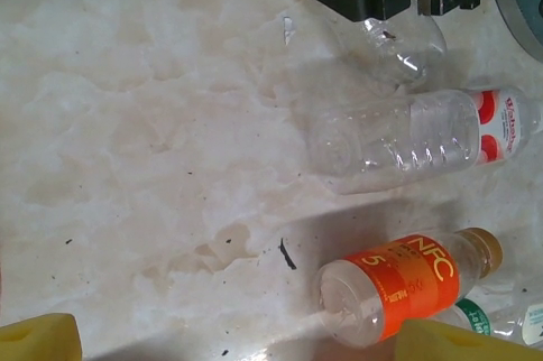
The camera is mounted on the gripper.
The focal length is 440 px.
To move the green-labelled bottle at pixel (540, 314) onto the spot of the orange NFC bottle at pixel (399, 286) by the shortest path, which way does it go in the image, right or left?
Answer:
left
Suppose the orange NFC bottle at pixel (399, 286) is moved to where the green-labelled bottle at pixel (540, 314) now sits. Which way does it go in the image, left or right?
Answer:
right
